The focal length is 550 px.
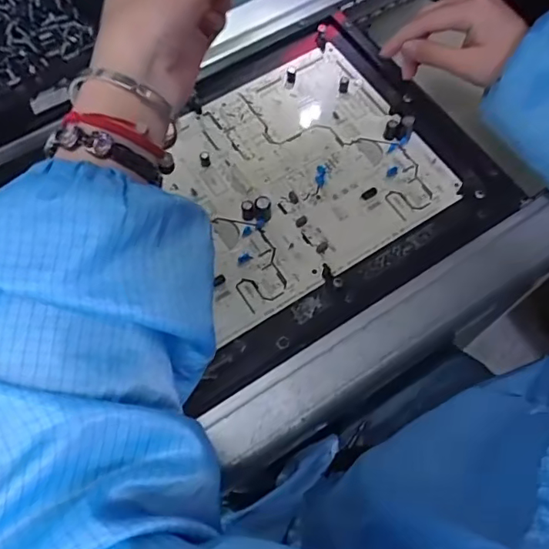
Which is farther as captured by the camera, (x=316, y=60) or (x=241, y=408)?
(x=316, y=60)

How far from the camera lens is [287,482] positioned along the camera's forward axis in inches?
20.60

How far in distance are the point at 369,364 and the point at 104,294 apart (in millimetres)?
210

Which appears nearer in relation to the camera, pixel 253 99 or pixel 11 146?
pixel 11 146

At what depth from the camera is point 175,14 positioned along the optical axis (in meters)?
0.294

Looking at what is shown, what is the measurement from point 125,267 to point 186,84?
127mm

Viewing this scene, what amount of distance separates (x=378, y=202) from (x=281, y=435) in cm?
20.6

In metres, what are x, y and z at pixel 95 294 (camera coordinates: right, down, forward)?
(-0.078, 0.009, 0.238)

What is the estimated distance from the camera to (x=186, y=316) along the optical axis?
267mm

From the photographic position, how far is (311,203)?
1.492 feet

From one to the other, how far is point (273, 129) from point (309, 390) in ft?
0.768

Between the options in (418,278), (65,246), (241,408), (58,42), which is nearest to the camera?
(65,246)

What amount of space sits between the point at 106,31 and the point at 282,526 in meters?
0.435

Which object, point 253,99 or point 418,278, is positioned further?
point 253,99

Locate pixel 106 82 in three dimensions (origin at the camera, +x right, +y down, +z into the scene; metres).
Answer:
(-0.081, -0.093, 0.265)

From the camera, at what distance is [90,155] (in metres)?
0.257

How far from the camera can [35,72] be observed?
47.0cm

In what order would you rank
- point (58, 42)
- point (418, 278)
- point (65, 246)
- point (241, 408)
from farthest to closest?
point (58, 42), point (418, 278), point (241, 408), point (65, 246)

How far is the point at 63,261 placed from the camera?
229 mm

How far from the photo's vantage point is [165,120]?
285mm

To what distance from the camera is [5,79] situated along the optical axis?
18.31 inches

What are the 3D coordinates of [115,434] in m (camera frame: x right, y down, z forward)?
(-0.066, 0.067, 0.229)

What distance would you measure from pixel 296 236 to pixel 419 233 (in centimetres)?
9.9
